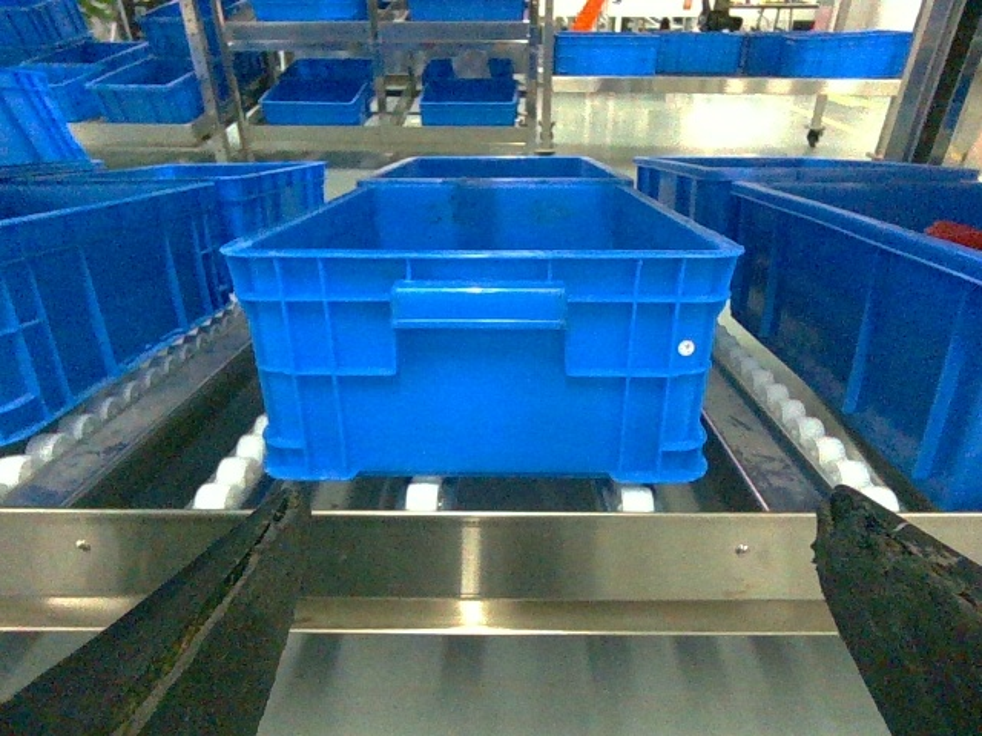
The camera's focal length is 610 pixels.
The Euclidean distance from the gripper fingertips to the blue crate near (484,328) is 287 mm.
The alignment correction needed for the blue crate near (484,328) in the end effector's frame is 25 mm to the left and 91 mm down.
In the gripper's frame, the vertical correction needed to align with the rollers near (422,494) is 210 mm down.
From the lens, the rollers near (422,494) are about 427 mm away.
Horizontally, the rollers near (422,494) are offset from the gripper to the left.
